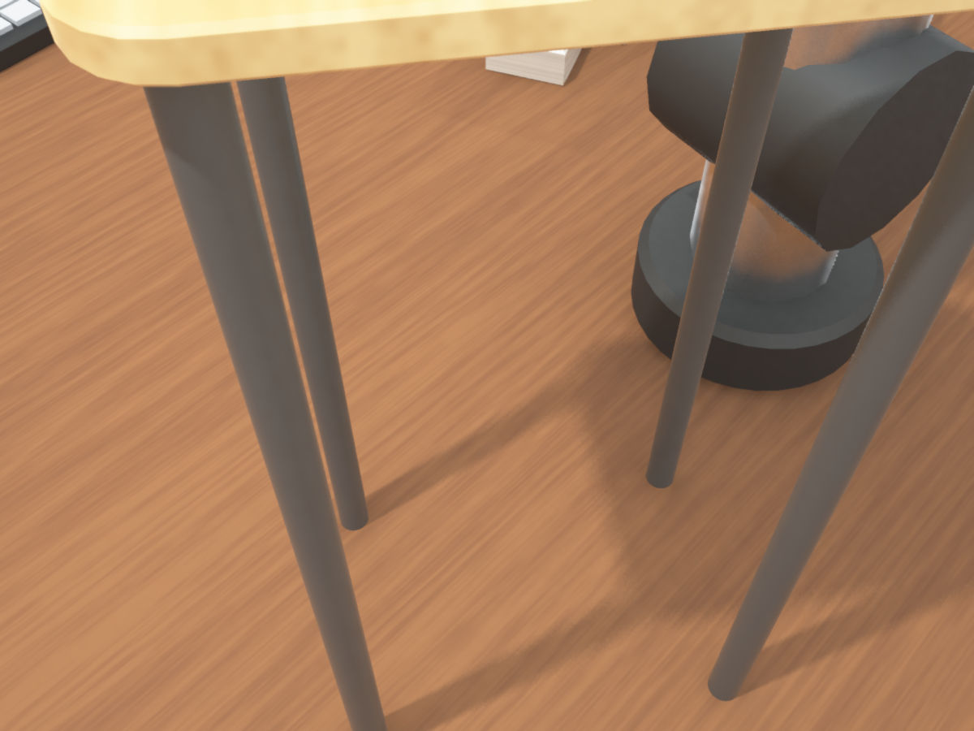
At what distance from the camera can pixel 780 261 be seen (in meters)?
0.38

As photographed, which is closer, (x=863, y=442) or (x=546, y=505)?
(x=863, y=442)

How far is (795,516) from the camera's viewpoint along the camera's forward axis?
245mm

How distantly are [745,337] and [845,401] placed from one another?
0.18 metres

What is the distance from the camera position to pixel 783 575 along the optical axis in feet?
0.87

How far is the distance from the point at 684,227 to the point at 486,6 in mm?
323

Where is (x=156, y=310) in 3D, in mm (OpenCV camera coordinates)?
(-146, -24, 445)

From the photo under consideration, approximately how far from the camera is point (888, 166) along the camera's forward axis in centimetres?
33.6

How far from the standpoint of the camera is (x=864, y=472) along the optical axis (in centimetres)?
39.1

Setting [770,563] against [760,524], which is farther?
[760,524]

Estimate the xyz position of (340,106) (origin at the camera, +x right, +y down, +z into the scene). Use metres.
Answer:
(-0.078, -0.137, 0.533)

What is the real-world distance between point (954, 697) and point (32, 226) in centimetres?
43.5

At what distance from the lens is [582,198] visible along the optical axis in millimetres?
489

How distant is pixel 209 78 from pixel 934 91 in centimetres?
27.3

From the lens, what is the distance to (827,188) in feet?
1.05

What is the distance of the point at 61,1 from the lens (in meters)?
0.12

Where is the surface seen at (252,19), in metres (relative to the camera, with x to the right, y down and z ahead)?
(-0.026, -0.039, 0.112)

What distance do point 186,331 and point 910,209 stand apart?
0.34 meters

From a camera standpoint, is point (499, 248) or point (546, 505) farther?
point (499, 248)

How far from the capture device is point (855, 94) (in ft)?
1.01

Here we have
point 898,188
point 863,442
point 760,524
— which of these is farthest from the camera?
point 760,524

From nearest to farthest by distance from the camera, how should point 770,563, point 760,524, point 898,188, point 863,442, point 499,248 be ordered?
point 863,442
point 770,563
point 898,188
point 760,524
point 499,248

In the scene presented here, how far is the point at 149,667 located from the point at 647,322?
234 mm
